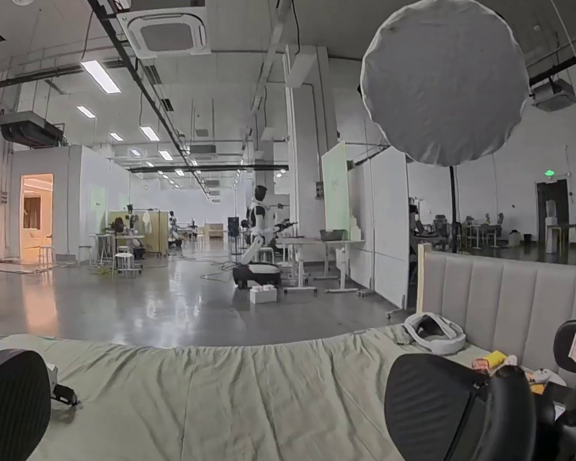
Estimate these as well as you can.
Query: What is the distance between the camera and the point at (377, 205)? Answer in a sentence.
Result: I'd say 3.70 m.
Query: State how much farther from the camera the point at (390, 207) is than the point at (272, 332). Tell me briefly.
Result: About 0.67 m further away.
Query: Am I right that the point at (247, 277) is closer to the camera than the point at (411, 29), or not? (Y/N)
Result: N
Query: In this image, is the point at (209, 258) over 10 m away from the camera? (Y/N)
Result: N
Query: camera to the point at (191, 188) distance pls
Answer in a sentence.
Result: It's roughly 7.20 m from the lens.
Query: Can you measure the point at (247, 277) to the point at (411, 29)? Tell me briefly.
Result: Estimated: 3.70 m.
